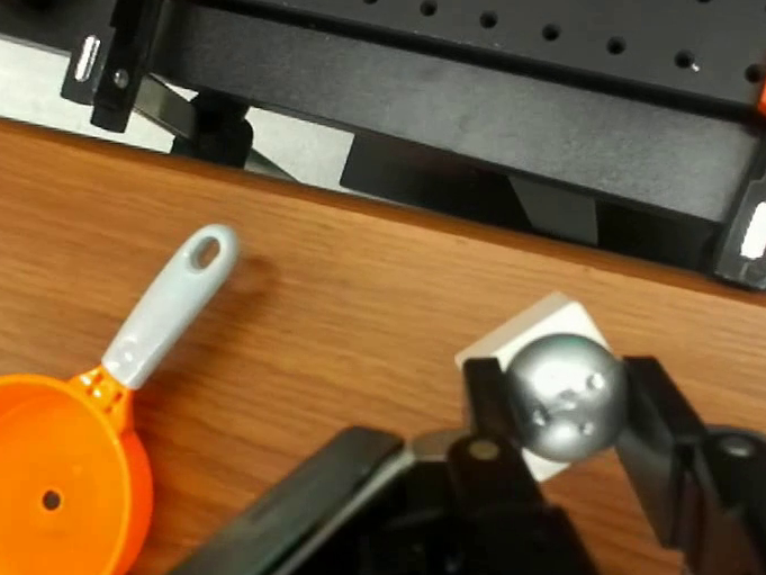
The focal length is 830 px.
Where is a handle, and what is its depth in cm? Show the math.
Position in the image: (182, 289)
Edge pixels: (113, 376), (230, 229)
Size in pixels = √((230 − 113)² + (376 − 229)²) = 188 px
Physical size ≈ 6.5 cm
Depth = focal length × physical size / size in pixels = 830 × 6.5 / 188 = 28.7 cm
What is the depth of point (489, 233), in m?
0.288
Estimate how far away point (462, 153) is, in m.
0.337
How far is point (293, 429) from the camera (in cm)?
29.6
